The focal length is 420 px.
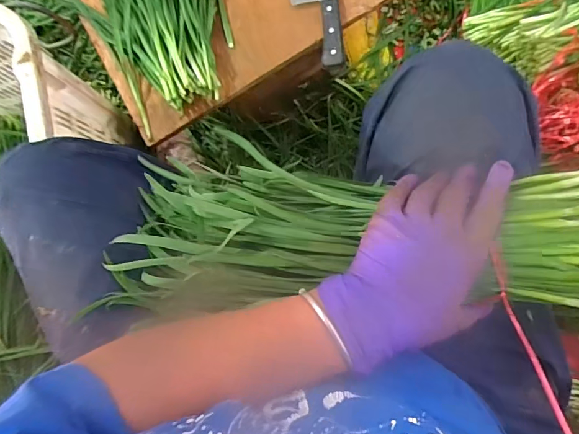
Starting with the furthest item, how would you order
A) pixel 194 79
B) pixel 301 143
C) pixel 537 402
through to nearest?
pixel 301 143 → pixel 194 79 → pixel 537 402

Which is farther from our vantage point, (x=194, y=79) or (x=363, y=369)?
(x=194, y=79)

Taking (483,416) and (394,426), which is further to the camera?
(483,416)

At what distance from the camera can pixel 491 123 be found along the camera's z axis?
1.180ft

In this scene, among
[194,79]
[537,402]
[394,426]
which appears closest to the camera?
[394,426]

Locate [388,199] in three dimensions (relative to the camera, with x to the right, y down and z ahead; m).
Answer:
(0.076, -0.013, 0.318)

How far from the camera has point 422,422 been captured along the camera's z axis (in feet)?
0.77

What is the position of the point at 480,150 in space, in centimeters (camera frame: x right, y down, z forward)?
(16.4, -5.7, 35.2)

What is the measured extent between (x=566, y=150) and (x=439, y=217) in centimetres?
34.8

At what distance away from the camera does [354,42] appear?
2.890ft

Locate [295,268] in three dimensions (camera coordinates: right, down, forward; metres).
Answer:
(0.005, 0.043, 0.355)

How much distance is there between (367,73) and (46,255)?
683mm

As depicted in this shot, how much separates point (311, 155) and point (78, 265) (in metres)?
0.47

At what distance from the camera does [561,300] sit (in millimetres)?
287

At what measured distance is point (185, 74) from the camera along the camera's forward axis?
0.60m

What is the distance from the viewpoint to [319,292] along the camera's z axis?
29.6 cm

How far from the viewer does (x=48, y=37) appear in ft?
3.37

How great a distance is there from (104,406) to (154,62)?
19.66 inches

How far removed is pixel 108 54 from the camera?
0.66 metres

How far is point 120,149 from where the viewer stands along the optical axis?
1.739 ft

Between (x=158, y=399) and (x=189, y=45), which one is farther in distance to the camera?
(x=189, y=45)

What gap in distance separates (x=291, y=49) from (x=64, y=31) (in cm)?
73.4

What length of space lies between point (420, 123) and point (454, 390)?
23.8cm
